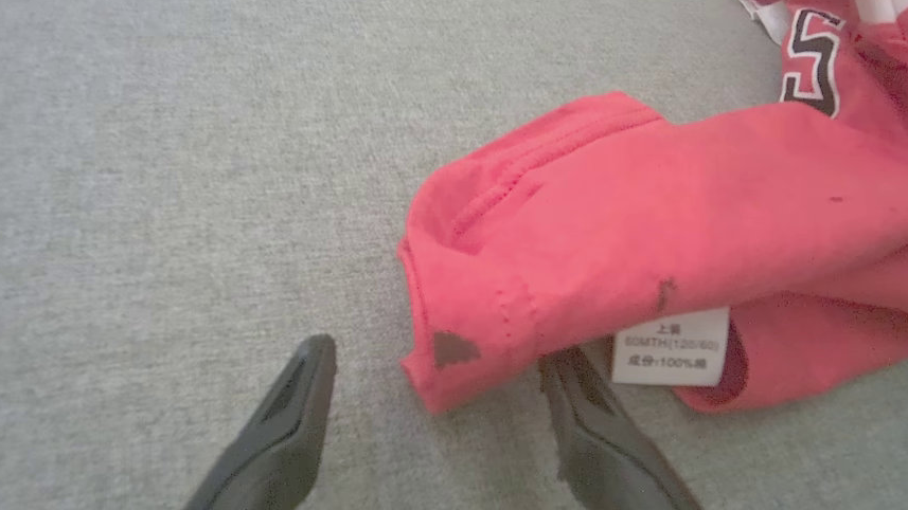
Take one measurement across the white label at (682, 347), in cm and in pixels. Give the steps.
True size ≈ 2.5 cm
Opposite edges: (615, 347), (725, 347)
Apparent size = 725 − 615 = 110 px
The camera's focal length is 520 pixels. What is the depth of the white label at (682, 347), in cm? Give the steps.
Depth = focal length × true size ÷ apparent size = 520 × 2.5 ÷ 110 = 11.8 cm
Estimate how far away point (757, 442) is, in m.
0.130
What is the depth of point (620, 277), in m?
0.088
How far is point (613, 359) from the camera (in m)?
0.127
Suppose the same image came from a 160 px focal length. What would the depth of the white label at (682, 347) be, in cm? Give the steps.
Depth = focal length × true size ÷ apparent size = 160 × 2.5 ÷ 110 = 3.6 cm
